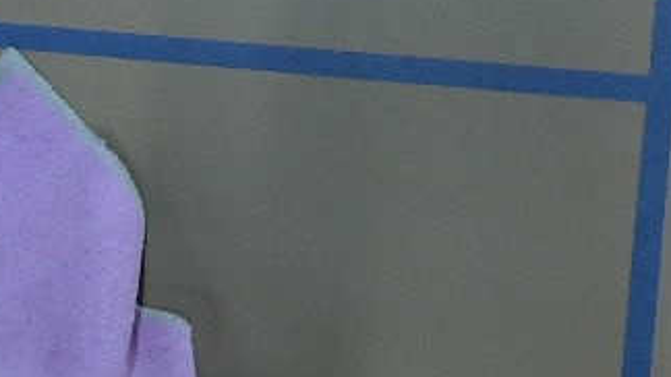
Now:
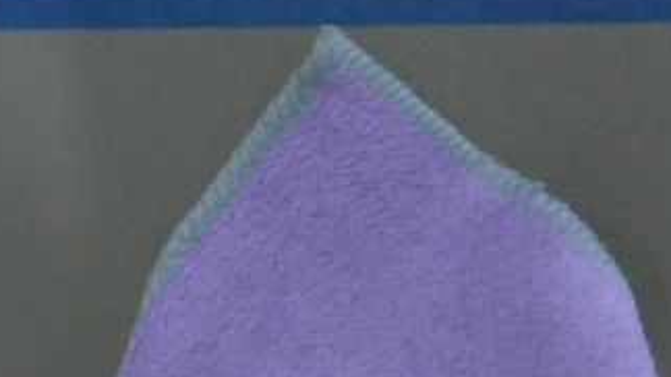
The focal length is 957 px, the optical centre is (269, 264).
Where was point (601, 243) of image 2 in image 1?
[130, 181]
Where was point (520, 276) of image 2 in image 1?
[74, 190]
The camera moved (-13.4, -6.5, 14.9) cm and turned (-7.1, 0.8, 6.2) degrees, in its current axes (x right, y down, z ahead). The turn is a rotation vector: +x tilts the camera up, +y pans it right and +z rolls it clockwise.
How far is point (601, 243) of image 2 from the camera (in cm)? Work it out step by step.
Match in image 1: (130, 181)
Lens distortion: small
With the camera's turn undone = (130, 181) rotated by (7.1, -0.8, -6.2) degrees = (99, 76)
Disparity in x = 99 − 601 = -502 px
Pixels from centre = 99 − 269 = -170 px
Depth = (focal length × move right − pixels from centre × move ahead) / disparity = (957 × (-13.4) − (-170) × 14.9) / (-502) = (-12823.8 − (-2533)) / (-502) = -10290.8 / (-502) = 20.5 cm
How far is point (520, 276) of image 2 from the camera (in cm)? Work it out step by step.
Match in image 1: (74, 190)
Lens distortion: small
With the camera's turn undone = (74, 190) rotated by (7.1, -0.8, -6.2) degrees = (43, 92)
Disparity in x = 43 − 520 = -477 px
Pixels from centre = 43 − 269 = -226 px
Depth = (focal length × move right − pixels from centre × move ahead) / disparity = (957 × (-13.4) − (-226) × 14.9) / (-477) = (-12823.8 − (-3367.4)) / (-477) = -9456.4 / (-477) = 19.8 cm
